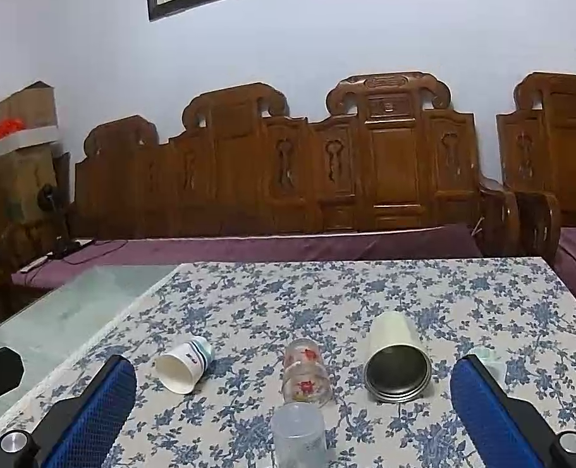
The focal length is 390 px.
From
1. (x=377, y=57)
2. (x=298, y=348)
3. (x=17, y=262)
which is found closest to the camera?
(x=298, y=348)

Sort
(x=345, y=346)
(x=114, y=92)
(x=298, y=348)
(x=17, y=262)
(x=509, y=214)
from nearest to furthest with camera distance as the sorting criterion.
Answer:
1. (x=298, y=348)
2. (x=345, y=346)
3. (x=509, y=214)
4. (x=17, y=262)
5. (x=114, y=92)

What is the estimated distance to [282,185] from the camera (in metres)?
1.69

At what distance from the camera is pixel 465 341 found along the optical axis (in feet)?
1.89

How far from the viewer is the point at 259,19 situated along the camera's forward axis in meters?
1.59

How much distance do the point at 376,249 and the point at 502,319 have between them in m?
0.76

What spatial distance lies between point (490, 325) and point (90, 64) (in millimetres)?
2302

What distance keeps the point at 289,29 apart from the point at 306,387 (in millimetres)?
1543

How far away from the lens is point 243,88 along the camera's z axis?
1.69 m

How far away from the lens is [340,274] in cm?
91.0

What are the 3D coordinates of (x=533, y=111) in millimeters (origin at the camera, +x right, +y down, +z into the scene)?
(1015, -520, 1327)

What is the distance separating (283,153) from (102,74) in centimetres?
119.5

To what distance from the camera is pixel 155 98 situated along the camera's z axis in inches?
72.68

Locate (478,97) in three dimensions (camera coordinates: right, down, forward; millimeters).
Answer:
(792, -577, 1417)

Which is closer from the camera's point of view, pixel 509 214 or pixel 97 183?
pixel 509 214

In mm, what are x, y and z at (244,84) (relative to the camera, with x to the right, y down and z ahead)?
(-201, -690, 1699)

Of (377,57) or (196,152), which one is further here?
(196,152)

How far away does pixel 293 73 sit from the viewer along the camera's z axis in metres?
1.62

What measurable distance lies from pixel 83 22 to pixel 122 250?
1.42 m

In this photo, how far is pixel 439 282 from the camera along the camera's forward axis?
0.80 metres

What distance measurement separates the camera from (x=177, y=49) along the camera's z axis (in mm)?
1740

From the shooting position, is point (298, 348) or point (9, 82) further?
point (9, 82)

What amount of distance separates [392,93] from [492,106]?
0.43m
